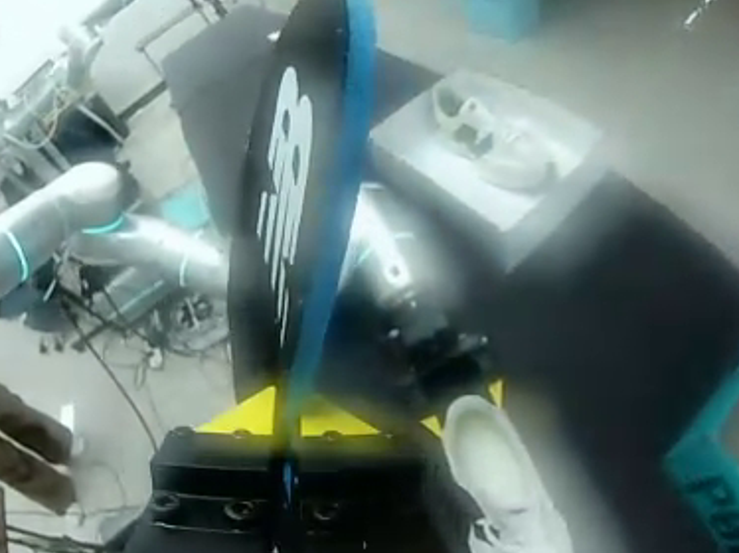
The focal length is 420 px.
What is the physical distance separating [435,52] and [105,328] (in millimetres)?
2733

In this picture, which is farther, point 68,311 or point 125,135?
point 125,135

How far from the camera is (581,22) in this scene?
214.9cm

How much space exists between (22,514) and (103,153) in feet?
10.647

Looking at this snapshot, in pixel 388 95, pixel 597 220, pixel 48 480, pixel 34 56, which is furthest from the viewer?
pixel 34 56

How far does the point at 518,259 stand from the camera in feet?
2.044

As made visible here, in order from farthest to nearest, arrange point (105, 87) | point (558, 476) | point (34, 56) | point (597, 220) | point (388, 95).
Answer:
point (105, 87) → point (34, 56) → point (388, 95) → point (597, 220) → point (558, 476)

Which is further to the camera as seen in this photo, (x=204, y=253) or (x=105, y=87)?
(x=105, y=87)

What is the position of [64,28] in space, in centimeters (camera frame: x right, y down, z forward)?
(-97.7, -81.6, 91.6)

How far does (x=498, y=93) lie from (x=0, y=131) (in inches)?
71.09

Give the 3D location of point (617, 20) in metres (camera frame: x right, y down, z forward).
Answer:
(1.772, -1.604, 2.045)

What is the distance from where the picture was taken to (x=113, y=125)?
3.506 meters

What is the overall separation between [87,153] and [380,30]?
2.830 m

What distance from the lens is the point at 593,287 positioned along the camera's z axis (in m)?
0.567

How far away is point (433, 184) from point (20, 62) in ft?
14.146

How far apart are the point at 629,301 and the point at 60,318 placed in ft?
9.438

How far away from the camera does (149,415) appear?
1648mm

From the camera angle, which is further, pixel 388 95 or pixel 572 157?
pixel 388 95

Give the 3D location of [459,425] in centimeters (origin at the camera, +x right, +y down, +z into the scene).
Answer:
(10.7, 17.0, 45.1)

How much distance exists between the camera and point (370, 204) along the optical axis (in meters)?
0.620

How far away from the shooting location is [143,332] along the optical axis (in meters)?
1.917

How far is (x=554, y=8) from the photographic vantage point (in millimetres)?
2329

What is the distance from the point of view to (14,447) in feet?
4.124
